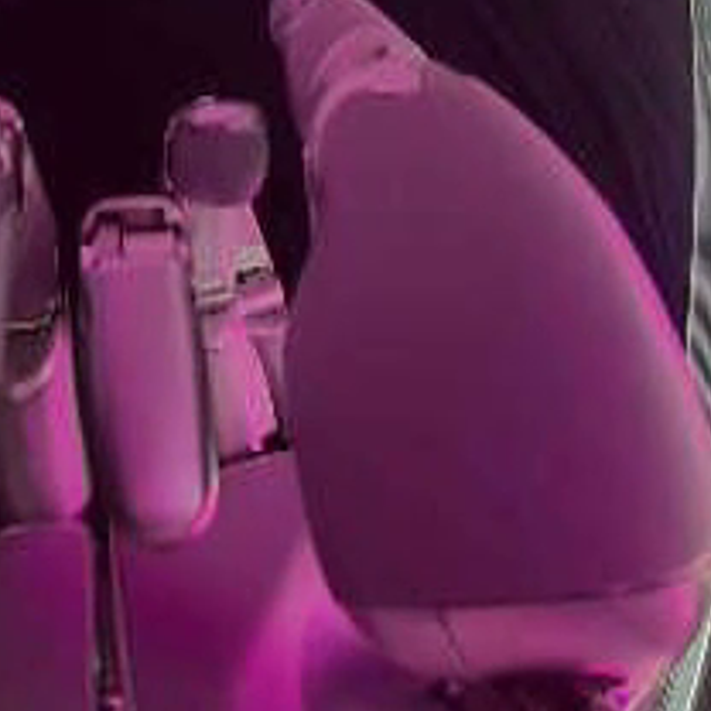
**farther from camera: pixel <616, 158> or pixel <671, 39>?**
Pixel <671, 39> is more distant.

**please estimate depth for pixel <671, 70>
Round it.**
It's about 1.7m away.

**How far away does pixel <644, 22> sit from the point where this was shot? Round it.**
Its depth is about 1.5m.

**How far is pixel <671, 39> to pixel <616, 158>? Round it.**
About 1.0m apart.

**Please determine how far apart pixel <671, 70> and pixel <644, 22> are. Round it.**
About 0.3m.

